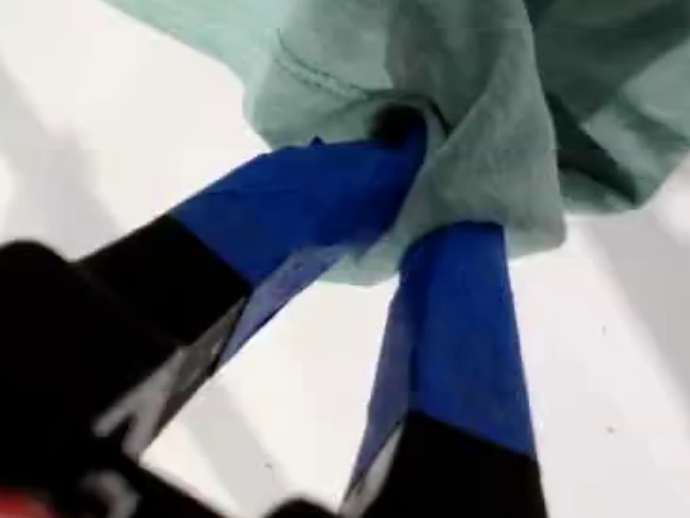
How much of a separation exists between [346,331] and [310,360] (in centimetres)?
2.2

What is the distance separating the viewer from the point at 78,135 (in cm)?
32.3

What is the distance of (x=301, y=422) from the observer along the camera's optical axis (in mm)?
324

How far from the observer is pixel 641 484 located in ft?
0.83

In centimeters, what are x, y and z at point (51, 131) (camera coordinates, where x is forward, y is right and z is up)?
(33.0, -10.1, 4.5)

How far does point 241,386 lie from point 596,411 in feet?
0.44

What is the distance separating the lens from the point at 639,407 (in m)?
0.24

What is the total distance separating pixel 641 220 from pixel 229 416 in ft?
0.61

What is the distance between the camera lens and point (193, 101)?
0.28m

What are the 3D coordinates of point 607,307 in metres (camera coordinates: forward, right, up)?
(0.232, 0.067, -0.012)

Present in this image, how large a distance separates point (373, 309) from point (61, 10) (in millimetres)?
137

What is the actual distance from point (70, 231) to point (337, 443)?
12.6cm

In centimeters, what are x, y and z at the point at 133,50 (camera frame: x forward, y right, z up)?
(28.8, -6.5, 6.4)

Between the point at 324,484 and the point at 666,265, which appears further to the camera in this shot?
the point at 324,484

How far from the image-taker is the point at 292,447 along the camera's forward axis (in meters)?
0.33

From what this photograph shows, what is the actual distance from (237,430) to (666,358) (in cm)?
17.2

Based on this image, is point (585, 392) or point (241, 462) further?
point (241, 462)

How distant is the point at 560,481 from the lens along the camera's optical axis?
268 millimetres

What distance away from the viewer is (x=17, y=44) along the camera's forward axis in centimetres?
32.0

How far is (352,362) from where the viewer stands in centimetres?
29.7
